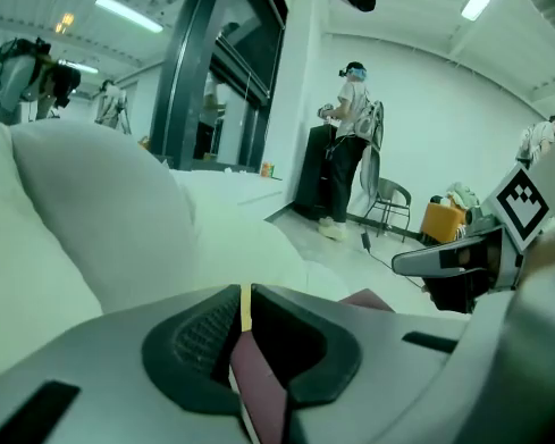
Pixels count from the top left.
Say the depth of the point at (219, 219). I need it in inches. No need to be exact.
roughly 13 in
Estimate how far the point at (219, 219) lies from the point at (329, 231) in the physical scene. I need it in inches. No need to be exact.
roughly 55 in
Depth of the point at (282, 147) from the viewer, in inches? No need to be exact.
roughly 57 in
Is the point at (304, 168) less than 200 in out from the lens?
yes
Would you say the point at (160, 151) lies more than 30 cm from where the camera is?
yes
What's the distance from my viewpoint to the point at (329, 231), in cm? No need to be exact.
roughly 159 cm
